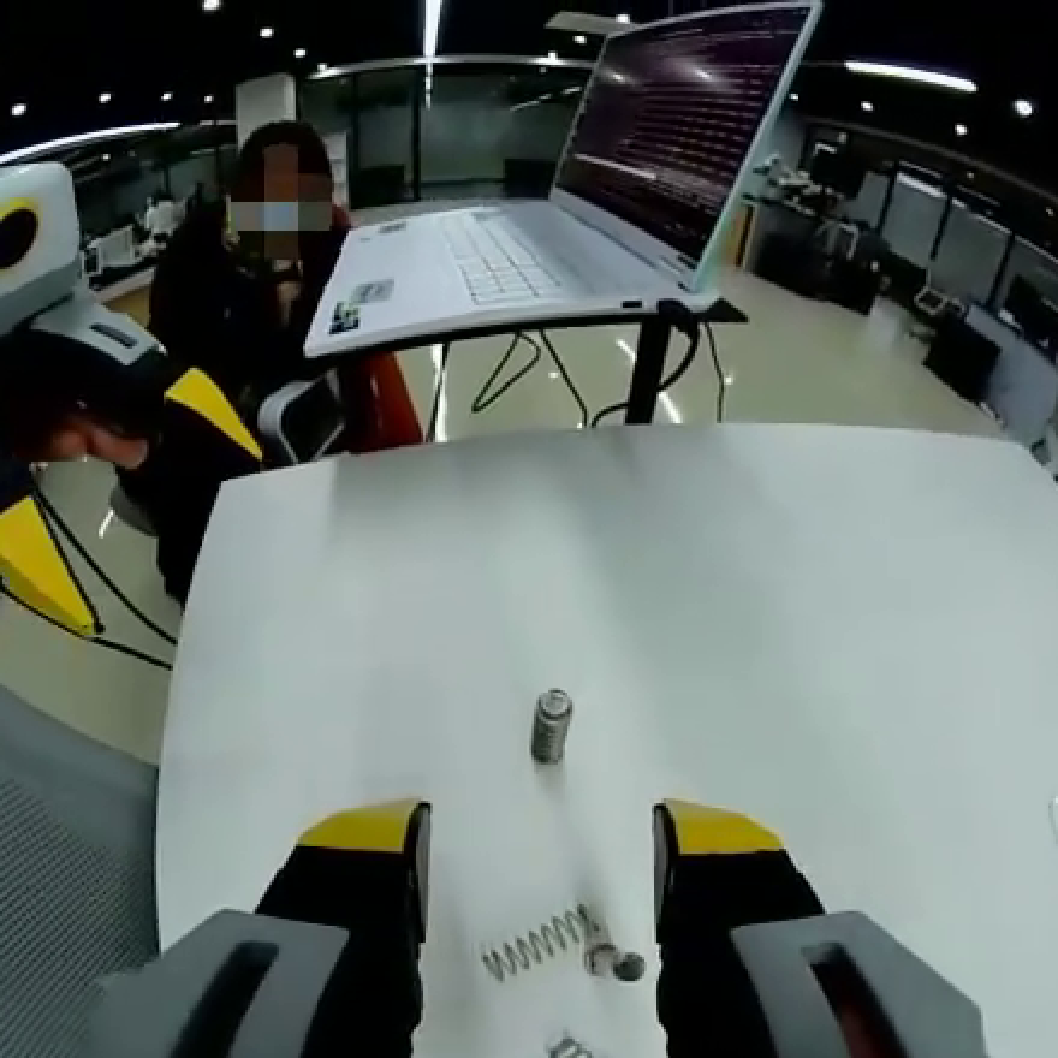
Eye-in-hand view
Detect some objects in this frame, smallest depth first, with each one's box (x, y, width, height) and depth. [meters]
- metal cylinder: [584, 943, 63, 40], 0.177 m
- metal spring: [481, 904, 120, 77], 0.189 m
- metal cylinder: [531, 688, 41, 77], 0.200 m
- black laptop stand: [313, 298, 435, 128], 0.533 m
- gray mesh chair: [255, 370, 91, 96], 0.917 m

